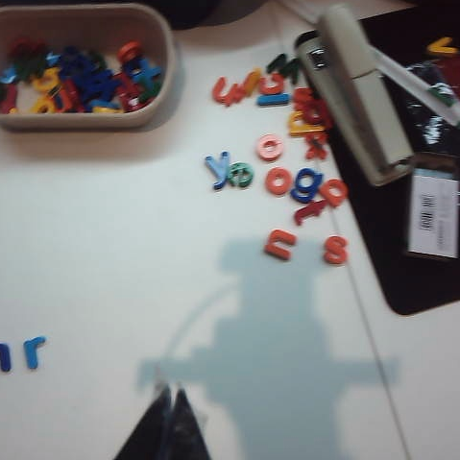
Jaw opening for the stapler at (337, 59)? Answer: 52 millimeters.
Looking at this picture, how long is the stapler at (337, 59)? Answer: 152 millimeters.
